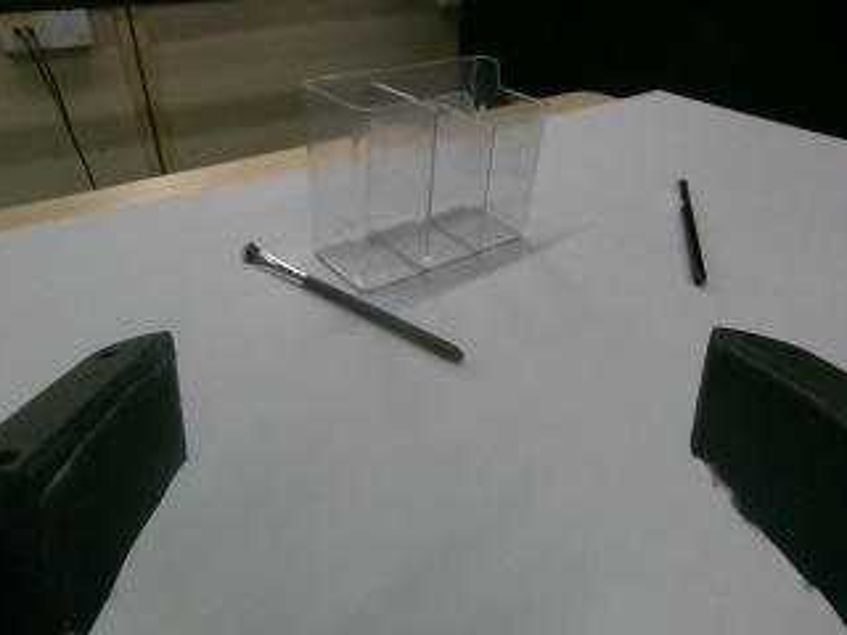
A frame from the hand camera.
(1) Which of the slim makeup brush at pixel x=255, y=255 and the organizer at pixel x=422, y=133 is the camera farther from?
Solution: The slim makeup brush
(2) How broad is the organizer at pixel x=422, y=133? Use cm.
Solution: Around 13.2 cm
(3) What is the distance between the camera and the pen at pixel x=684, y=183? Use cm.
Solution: Around 43.4 cm
